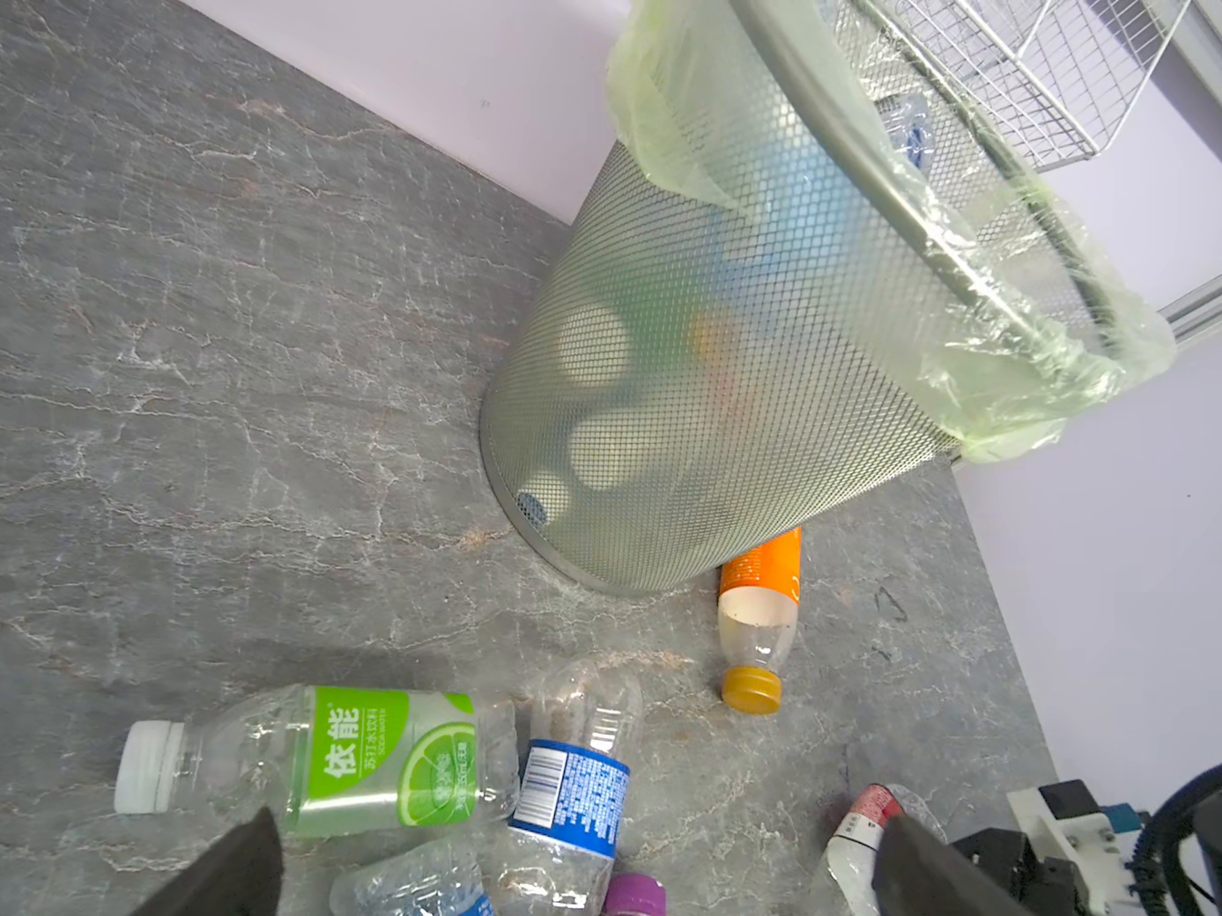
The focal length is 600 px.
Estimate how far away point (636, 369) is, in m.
0.30
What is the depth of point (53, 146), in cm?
36.1
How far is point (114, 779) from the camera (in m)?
0.26
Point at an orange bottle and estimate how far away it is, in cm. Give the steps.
Position in the image: (759, 578)
Endpoints: (719, 618), (797, 621)
Apparent span = sqrt((797 - 719)^2 + (621 - 618)^2) = 78 px
True span: about 5.5 cm
Distance from the camera = focal length * true span / apparent span = 600 * 5.5 / 78 = 42.3 cm
